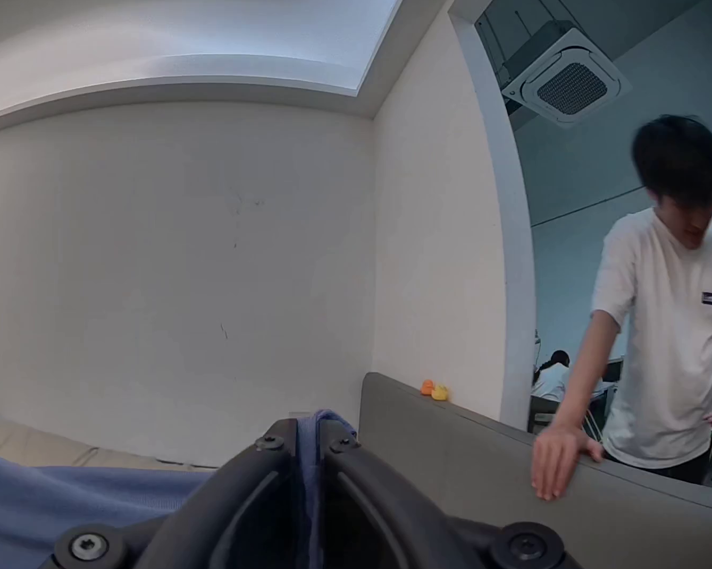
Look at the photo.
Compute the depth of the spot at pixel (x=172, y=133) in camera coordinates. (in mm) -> about 1244 millimetres
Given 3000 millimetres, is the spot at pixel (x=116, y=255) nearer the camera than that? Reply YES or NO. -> YES
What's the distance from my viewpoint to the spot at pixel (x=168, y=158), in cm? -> about 122.3 centimetres
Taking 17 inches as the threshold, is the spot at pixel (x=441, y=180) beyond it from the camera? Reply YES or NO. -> YES
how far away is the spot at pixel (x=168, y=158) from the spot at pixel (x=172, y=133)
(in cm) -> about 16.1 centimetres
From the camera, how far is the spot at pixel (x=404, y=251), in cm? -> about 116.0 centimetres
